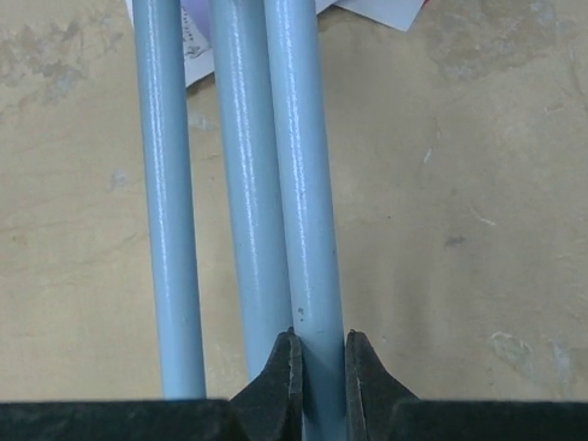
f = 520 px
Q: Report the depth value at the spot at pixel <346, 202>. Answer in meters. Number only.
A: 0.31
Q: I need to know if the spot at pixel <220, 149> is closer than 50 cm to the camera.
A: yes
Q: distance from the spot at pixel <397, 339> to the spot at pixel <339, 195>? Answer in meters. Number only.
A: 0.09
